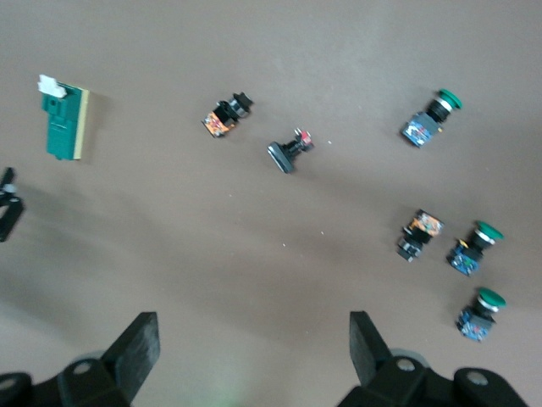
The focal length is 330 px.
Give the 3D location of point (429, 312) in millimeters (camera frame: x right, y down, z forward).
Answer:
(260, 179, 540)

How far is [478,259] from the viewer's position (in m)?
0.481

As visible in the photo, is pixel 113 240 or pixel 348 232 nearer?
pixel 348 232

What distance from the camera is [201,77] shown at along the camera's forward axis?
508 mm

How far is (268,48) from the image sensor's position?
1.580 feet

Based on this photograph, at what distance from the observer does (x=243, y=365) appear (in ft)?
2.064

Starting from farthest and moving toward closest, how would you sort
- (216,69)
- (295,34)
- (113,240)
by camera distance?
(113,240) > (216,69) > (295,34)

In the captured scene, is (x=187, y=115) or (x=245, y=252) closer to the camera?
(x=187, y=115)

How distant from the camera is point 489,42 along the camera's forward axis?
435 millimetres

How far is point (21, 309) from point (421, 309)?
2.608 ft

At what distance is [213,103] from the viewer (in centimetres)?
51.5

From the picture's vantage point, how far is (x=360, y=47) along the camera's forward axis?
461mm

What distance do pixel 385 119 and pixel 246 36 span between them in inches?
9.43

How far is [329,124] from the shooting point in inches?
19.43

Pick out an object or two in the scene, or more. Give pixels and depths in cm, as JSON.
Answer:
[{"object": "switch", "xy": [64, 126], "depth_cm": 53.4}]

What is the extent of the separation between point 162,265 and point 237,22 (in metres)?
0.429

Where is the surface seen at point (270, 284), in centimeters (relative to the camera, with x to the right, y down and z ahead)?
(-0.5, 14.0, 57.6)

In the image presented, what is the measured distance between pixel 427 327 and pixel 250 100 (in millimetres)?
470
